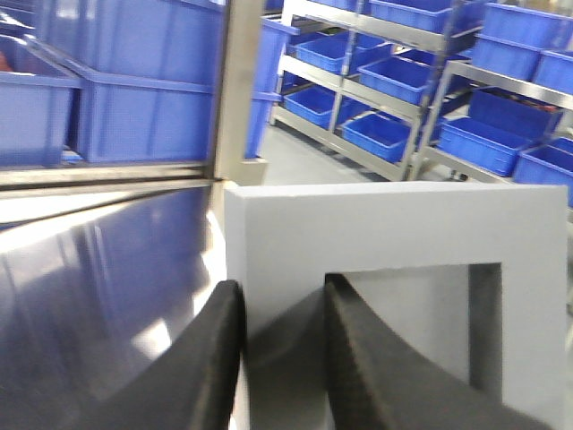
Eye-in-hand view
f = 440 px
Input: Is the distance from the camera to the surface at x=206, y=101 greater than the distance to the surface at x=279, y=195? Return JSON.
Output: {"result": true}
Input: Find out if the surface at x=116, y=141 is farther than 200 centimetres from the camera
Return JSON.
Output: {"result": false}
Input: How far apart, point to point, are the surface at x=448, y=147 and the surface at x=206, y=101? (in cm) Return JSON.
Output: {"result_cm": 201.7}
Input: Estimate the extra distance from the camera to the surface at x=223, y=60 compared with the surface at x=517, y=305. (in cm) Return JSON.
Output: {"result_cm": 72.0}
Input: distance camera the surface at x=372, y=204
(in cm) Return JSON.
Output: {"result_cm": 11.3}
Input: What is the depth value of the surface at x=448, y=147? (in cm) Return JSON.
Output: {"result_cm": 259.8}
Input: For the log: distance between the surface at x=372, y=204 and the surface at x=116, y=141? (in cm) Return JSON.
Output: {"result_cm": 81.5}
